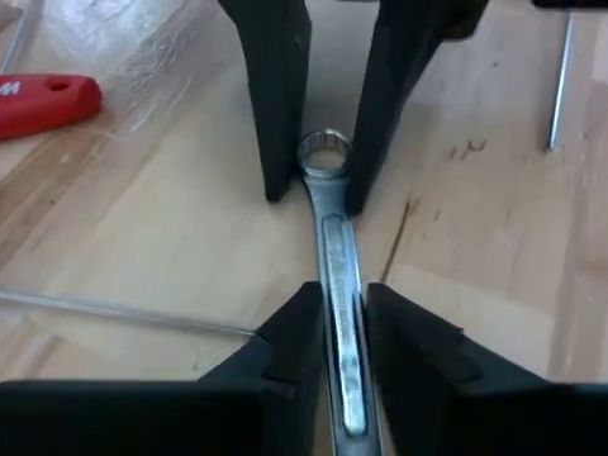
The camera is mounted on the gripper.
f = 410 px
Tell me how much more distant pixel x=176, y=94 is than the slim silver wrench seen at x=335, y=274.
(A) 2.1 centimeters
(B) 1.0 centimeters
(C) 0.4 centimeters
(D) 4.6 centimeters
D
Say which is nearer to the lens: pixel x=590, y=89 or pixel x=278, y=58.
(A) pixel x=590, y=89
(B) pixel x=278, y=58
B
What distance separates pixel x=351, y=204 from the camera?
(A) 12.5 centimeters
(B) 25.5 centimeters
(C) 6.1 centimeters
A
Could you tell me how far apart the slim silver wrench seen at x=335, y=274 and pixel x=278, y=58 really are?
(A) 23.5 centimeters
(B) 12.2 centimeters
(C) 6.3 centimeters
C
